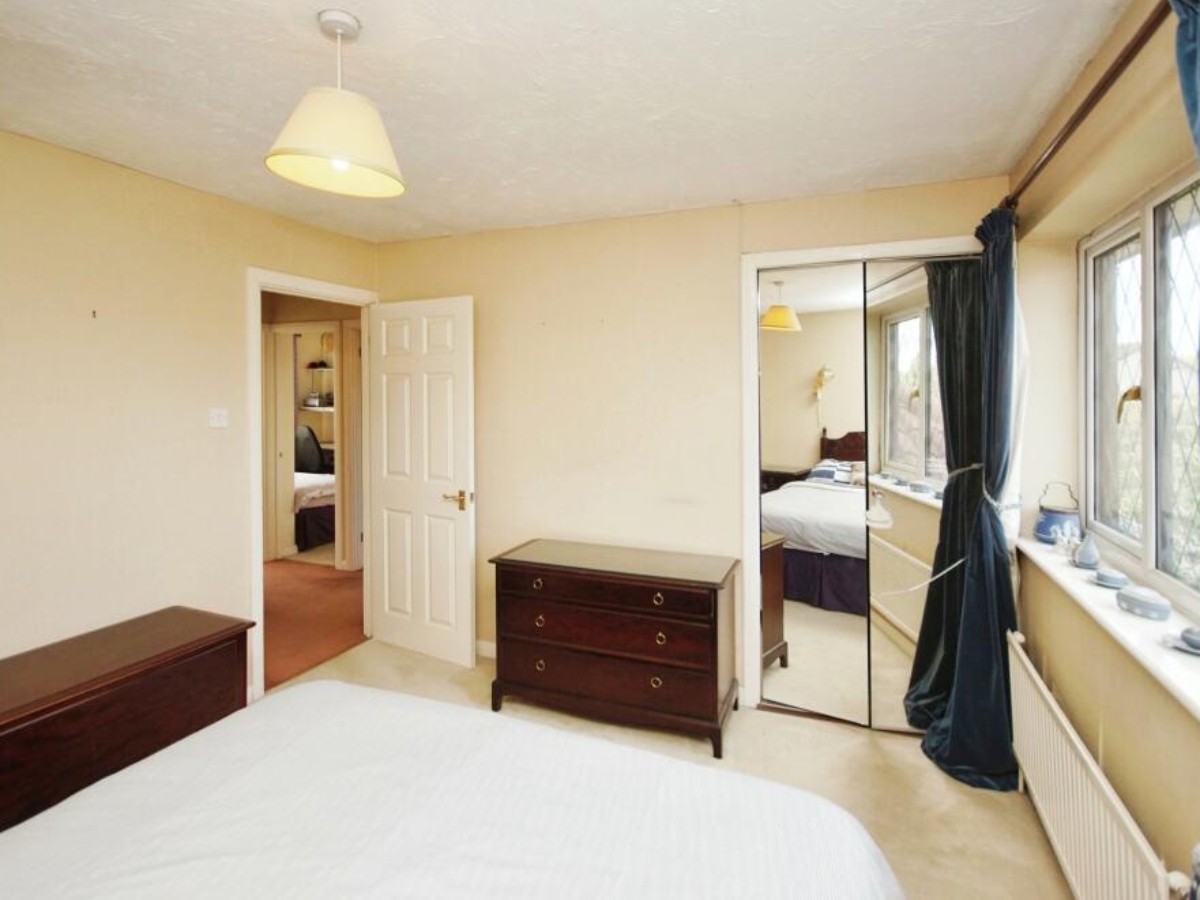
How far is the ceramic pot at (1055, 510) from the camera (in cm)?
243.1
